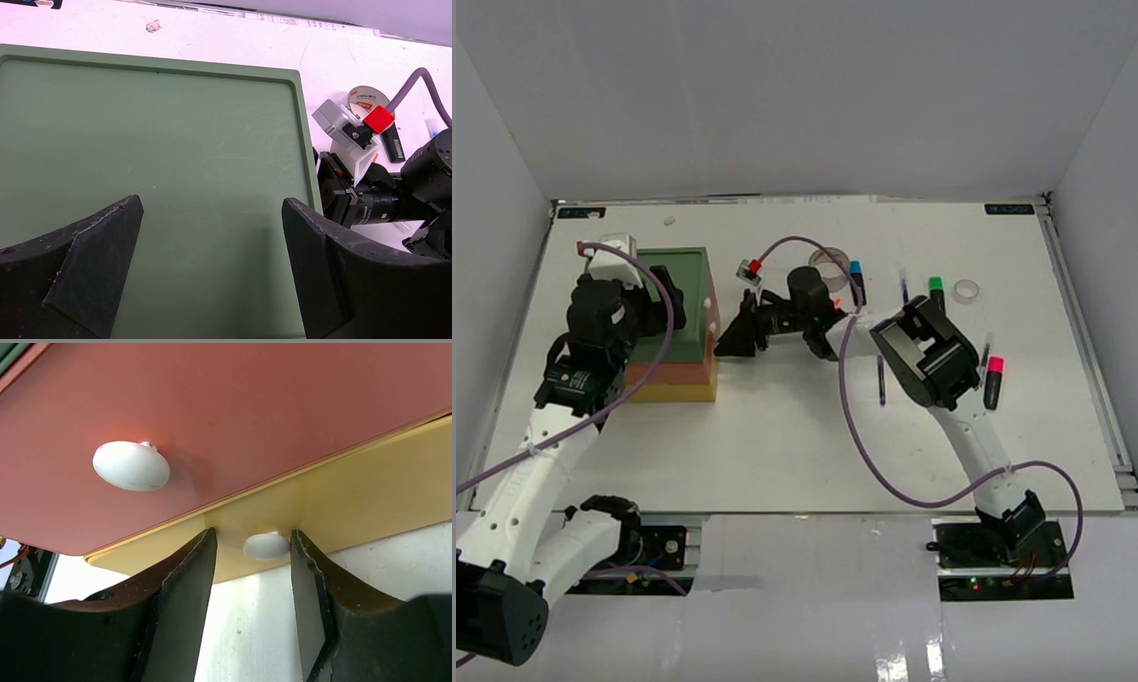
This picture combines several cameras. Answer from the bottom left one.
How much space is there between your fingertips and the red drawer at column 248, row 386 (inches)?
=> approximately 3.3 inches
